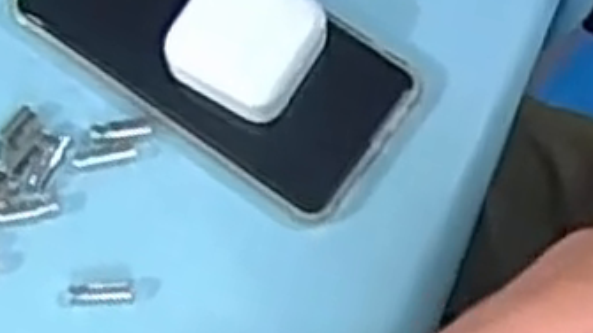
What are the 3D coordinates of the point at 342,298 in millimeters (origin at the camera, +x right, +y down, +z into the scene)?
(18, 52, 506)

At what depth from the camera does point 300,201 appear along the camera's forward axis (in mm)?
518

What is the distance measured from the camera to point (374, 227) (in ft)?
1.692

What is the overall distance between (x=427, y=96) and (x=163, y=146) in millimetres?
111

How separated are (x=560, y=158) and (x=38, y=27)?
0.263 metres

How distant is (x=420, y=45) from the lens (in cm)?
54.0

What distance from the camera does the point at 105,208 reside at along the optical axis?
521mm

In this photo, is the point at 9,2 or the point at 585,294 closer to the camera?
the point at 585,294

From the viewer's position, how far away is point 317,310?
505 mm

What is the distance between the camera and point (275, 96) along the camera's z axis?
20.18 inches

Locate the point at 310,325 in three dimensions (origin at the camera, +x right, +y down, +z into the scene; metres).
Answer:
(0.006, 0.062, 0.503)

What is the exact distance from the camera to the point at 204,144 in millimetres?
525

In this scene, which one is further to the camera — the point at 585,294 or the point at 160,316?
the point at 160,316

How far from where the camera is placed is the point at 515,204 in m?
0.636

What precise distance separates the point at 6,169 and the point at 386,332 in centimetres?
17.0

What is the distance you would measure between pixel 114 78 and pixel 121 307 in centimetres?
9.6

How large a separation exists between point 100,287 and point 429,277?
0.430ft

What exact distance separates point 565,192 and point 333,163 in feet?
0.527

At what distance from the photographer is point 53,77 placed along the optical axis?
54.0cm

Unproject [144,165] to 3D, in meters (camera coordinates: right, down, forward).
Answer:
(-0.062, 0.000, 0.524)
